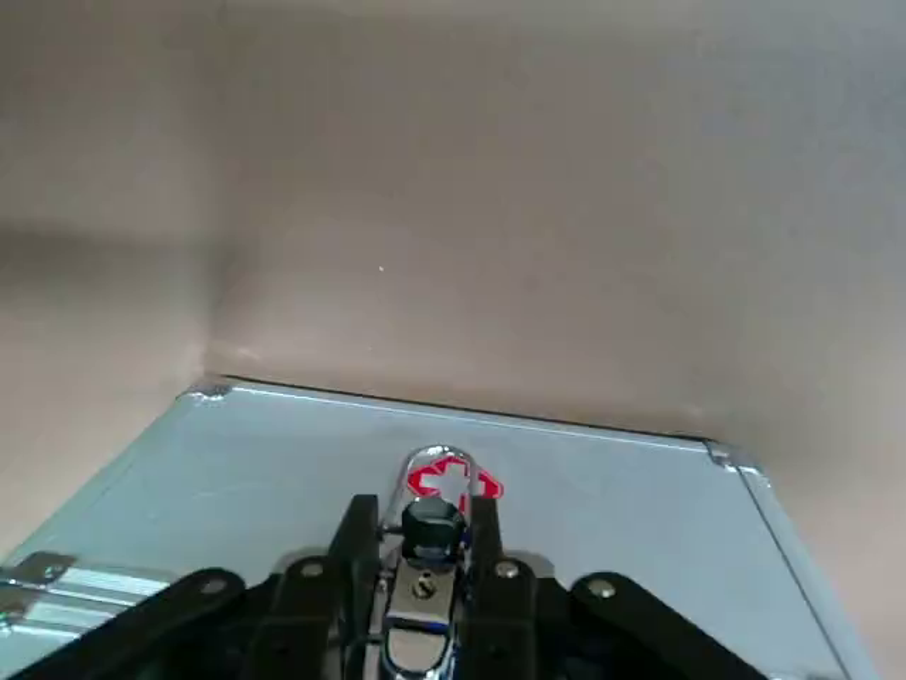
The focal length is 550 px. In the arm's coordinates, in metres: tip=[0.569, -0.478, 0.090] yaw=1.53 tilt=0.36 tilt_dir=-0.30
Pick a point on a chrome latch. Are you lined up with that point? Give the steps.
Chrome latch: pixel (416, 632)
Spot straight below the gripper: (426, 526)
Error right in the picture ≈ 0.003 m
Error up in the picture ≈ -0.002 m
Picture right, in the arm's axes = (cos(yaw), sin(yaw)) = (cos(1.53), sin(1.53)) = (0.041, 0.999)
Picture up, in the arm's axes = (-sin(yaw), cos(yaw)) = (-0.999, 0.041)
Move = error right × picture right + error up × picture up = 0.003 × (0.041, 0.999) + (-0.002) × (-0.999, 0.041) = (0.002, 0.003) m
New position = tip + move = (0.569, -0.478) + (0.002, 0.003) = (0.571, -0.475) m
Length of the move = √(0.002² + 0.003²) = 0.004 m
Lined up (within 0.02 m)? 0.004 < 0.02, so yes
